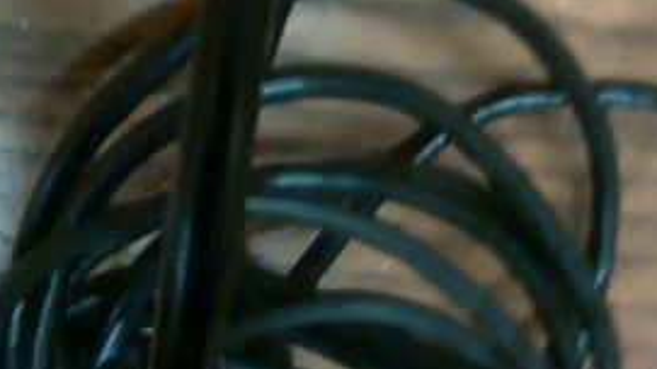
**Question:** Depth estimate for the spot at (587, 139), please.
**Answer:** about 6.2 inches

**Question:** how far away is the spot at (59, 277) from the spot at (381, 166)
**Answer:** about 2.3 inches

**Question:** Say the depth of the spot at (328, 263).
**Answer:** about 5.9 inches

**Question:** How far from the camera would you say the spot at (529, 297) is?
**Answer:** about 6.0 inches

